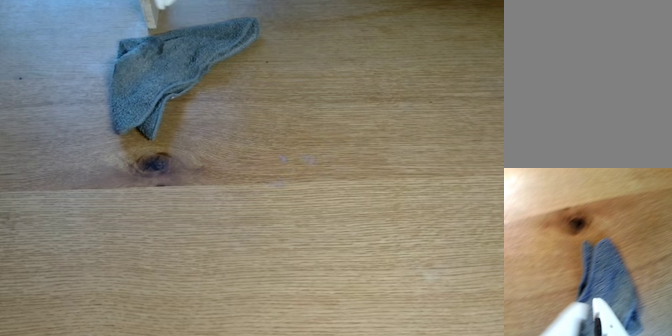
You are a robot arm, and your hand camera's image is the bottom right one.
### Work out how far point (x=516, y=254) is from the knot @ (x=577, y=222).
A straight line from point (x=516, y=254) to the knot @ (x=577, y=222) would be 2.3 inches long.

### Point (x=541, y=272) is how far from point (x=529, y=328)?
Going straight from point (x=529, y=328) to point (x=541, y=272) covers 2.0 inches.

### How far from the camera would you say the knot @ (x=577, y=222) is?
The range from the camera to the knot @ (x=577, y=222) is 5.2 inches.

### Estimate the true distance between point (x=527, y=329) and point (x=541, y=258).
The direct distance between point (x=527, y=329) and point (x=541, y=258) works out to 2.5 inches.

